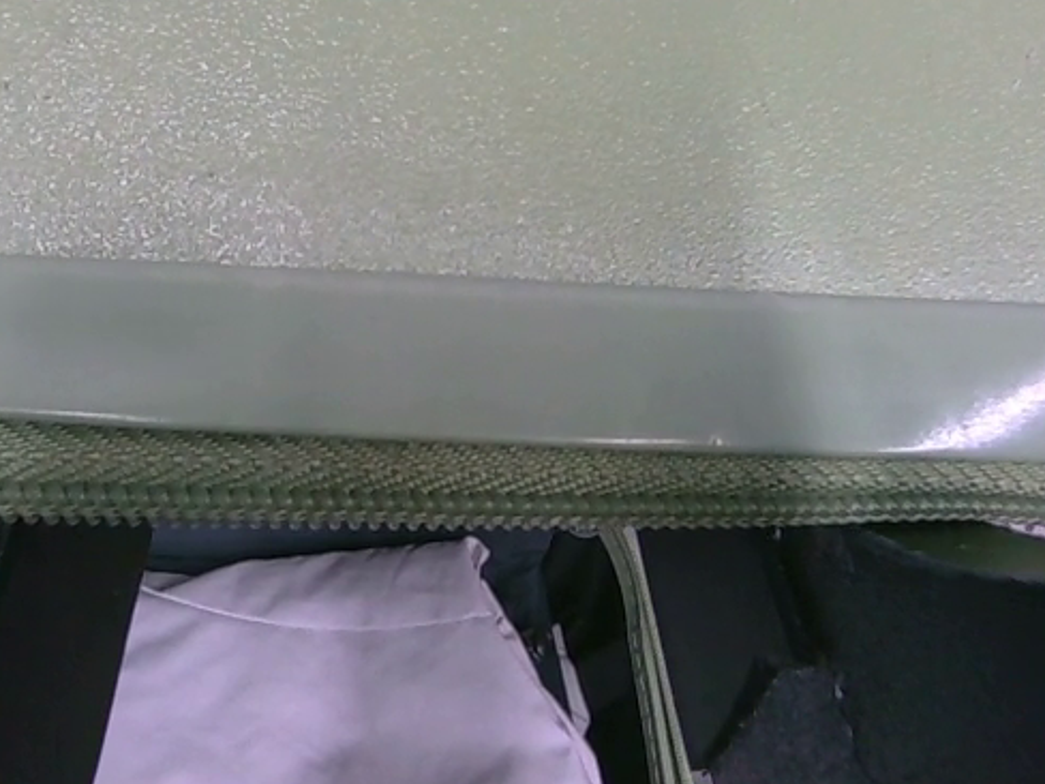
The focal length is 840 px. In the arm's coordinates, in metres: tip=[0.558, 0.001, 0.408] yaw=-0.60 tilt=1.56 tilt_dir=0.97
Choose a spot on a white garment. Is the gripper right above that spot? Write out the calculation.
White garment: at (352, 671)
Going straight down, the gripper lands at: (324, 701)
Error right in the image ~ 0.012 m
Error up in the image ~ 0.012 m
Image right, in the arm's axes = (cos(yaw), sin(yaw)) = (cos(-0.60), sin(-0.60)) = (0.825, -0.565)
Image up, in the arm's axes = (-sin(yaw), cos(yaw)) = (0.565, 0.825)
Move = error right * image right + error up * image up = 0.012 * (0.825, -0.565) + 0.012 * (0.565, 0.825) = (0.017, 0.003) m
New position = tip + move = (0.558, 0.001) + (0.017, 0.003) = (0.575, 0.004) m
Length of the move = sqrt(0.017**2 + 0.003**2) = 0.017 m
Lined up (within 0.02 m)? 0.017 < 0.02, so yes
